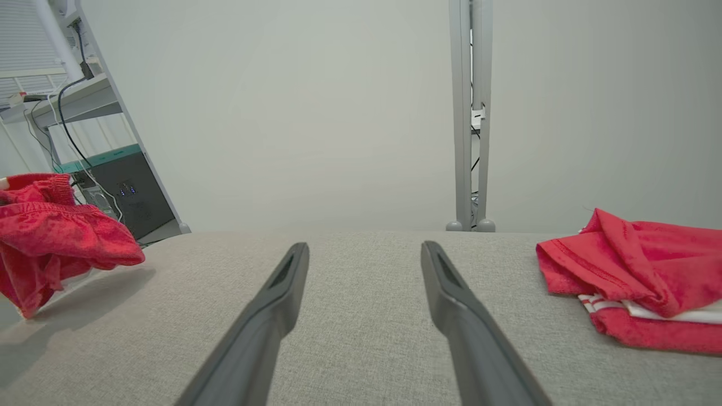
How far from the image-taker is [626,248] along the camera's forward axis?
232mm

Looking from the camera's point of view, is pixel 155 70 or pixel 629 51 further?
pixel 155 70

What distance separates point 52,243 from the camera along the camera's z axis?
0.309 meters

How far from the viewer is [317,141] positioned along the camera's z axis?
704 mm

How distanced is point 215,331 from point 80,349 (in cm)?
16.0

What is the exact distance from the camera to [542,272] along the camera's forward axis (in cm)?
27.0

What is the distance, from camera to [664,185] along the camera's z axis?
501 millimetres

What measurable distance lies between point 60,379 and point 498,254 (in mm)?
467

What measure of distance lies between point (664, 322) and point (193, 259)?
0.546 meters

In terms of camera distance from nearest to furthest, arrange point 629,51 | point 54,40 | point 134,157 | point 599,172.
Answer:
point 629,51 → point 599,172 → point 54,40 → point 134,157

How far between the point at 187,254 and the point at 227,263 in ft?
0.382

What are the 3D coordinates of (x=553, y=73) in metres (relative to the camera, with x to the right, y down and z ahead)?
(0.355, -0.236, 0.497)

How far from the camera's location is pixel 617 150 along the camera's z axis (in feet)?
1.668

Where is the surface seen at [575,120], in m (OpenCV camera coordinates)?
(0.408, -0.154, 0.514)

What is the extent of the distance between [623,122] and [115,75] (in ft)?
4.260

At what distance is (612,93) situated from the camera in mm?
476

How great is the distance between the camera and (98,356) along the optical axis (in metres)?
0.268

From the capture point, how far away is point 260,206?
85.9 centimetres

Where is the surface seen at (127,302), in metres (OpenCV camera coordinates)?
(-0.300, 0.131, 0.353)

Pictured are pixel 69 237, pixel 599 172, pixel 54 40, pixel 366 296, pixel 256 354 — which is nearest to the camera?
pixel 256 354

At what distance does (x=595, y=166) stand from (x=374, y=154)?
450mm

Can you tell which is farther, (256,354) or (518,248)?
(518,248)
